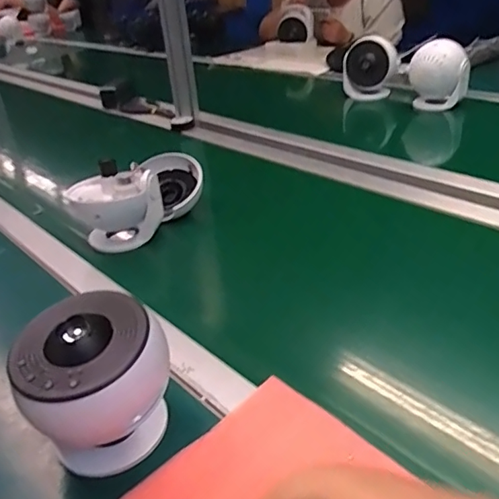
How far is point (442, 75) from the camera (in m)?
1.061
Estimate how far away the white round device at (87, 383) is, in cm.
40.6
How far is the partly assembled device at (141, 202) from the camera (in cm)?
74.5
